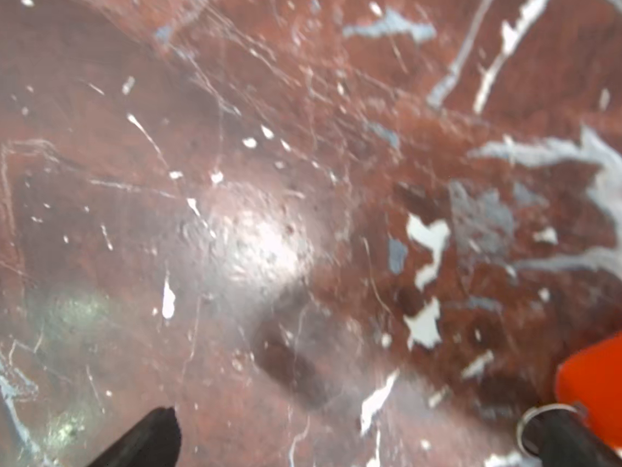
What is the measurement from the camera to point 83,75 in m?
0.12

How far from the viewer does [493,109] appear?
81 mm

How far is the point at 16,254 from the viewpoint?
0.15m

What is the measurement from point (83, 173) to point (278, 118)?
0.239 feet

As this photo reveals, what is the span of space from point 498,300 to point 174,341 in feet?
0.34

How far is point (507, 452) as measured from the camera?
9.9 cm

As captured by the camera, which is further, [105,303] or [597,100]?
[105,303]

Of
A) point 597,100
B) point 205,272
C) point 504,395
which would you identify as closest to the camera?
point 597,100

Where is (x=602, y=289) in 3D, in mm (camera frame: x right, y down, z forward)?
(69, 13, 81)

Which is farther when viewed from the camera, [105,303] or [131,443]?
[105,303]

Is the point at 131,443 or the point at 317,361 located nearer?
the point at 131,443

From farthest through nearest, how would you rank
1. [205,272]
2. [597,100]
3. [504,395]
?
[205,272] → [504,395] → [597,100]

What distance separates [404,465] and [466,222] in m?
0.07

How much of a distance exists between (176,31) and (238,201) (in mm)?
47

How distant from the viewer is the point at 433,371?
10.1cm

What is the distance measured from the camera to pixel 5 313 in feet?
0.53

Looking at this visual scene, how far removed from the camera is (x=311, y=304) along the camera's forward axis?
4.36 inches

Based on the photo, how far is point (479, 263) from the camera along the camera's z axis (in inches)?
3.54

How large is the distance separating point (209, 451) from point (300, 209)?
9.1 centimetres

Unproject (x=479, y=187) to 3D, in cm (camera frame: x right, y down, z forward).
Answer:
(4.1, -1.1, 8.6)

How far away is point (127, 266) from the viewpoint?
5.26 inches

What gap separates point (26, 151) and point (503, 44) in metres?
0.15

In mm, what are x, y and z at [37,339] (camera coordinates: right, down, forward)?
(-104, 38, 159)
